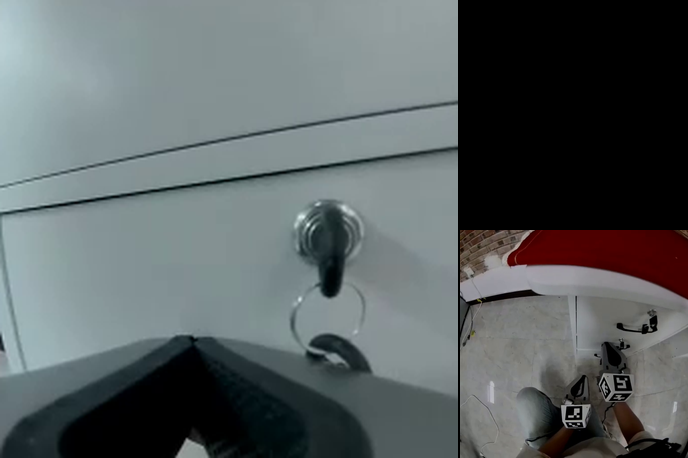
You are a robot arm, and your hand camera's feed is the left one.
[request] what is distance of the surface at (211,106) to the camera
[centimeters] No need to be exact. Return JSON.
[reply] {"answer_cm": 9}
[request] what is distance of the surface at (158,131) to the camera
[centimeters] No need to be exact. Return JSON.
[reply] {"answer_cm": 10}
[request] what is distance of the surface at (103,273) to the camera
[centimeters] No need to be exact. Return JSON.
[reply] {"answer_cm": 11}
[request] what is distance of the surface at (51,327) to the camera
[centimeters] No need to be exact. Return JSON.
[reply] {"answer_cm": 12}
